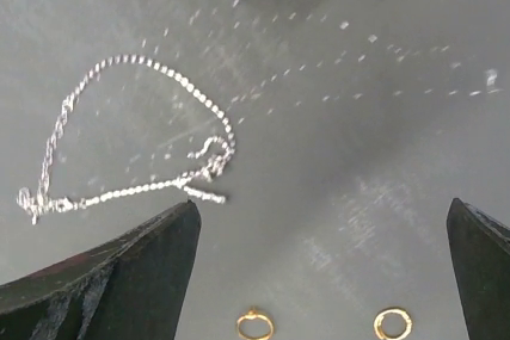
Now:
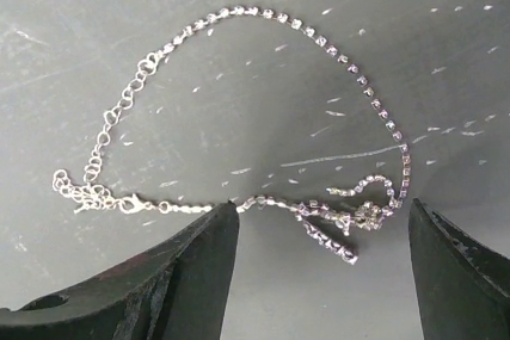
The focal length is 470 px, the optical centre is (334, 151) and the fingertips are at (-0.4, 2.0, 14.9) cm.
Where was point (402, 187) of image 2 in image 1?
[230, 139]
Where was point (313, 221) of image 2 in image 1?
[189, 185]
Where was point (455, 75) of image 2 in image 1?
[235, 64]
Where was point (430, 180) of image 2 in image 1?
[245, 131]
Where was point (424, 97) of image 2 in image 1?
[223, 81]
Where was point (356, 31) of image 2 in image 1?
[174, 55]
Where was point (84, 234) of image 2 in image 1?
[43, 235]
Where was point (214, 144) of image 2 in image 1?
[115, 146]
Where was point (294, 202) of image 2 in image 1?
[174, 177]
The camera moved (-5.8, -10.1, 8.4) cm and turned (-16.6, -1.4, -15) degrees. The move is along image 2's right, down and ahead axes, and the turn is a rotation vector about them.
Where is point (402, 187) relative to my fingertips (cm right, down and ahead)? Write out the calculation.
Same point in image 1: (230, 139)
Lens distortion: small
Without the rotation = (230, 139) rotated by (16.6, 1.4, 15) degrees = (262, -28)
Parallax in y = -28 − 187 = -215 px
Pixels from centre = -28 − 151 = -179 px
Depth = (focal length × move down − pixels from centre × move ahead) ÷ parallax = (470 × (-10.1) − (-179) × 8.4) ÷ (-215) = (-4747 − (-1503.6)) ÷ (-215) = -3243.4 ÷ (-215) = 15.1 cm
Right of the camera = (x − centre x) × depth ÷ focal length = (402 − 334) × 15.1 ÷ 470 = 2.2 cm
Down from the camera = (y − centre y) × depth ÷ focal length = (187 − 151) × 15.1 ÷ 470 = 1.2 cm
Offset = (right, down, depth) − fingertips = (2.2, 1.2, 15.1) − (-0.4, 2.0, 14.9) = (2.6, -0.8, 0.2) cm
Would the fingertips close on that exact spot? maybe
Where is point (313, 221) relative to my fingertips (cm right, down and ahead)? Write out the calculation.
Same point in image 1: (189, 185)
Lens distortion: small
Without the rotation = (189, 185) rotated by (16.6, 1.4, 15) degrees = (211, 10)
Parallax in y = 10 − 221 = -211 px
Pixels from centre = 10 − 151 = -141 px
Depth = (focal length × move down − pixels from centre × move ahead) ÷ parallax = (470 × (-10.1) − (-141) × 8.4) ÷ (-211) = (-4747 − (-1184.4)) ÷ (-211) = -3562.6 ÷ (-211) = 16.9 cm
Right of the camera = (x − centre x) × depth ÷ focal length = (313 − 334) × 16.9 ÷ 470 = -0.8 cm
Down from the camera = (y − centre y) × depth ÷ focal length = (221 − 151) × 16.9 ÷ 470 = 2.5 cm
Offset = (right, down, depth) − fingertips = (-0.8, 2.5, 16.9) − (-0.4, 2.0, 14.9) = (-0.4, 0.5, 2.0) cm
Would the fingertips close on that exact spot? no
